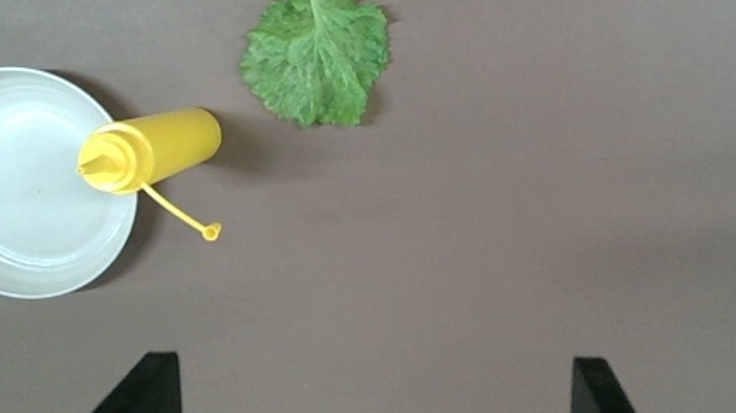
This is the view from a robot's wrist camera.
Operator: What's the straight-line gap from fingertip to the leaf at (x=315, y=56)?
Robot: Around 40.3 cm
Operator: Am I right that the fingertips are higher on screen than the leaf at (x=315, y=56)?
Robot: No
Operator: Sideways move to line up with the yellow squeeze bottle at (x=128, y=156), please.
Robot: 17.3 cm to the left
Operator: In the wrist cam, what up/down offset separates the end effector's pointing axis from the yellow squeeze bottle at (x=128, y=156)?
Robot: 1.3 cm up
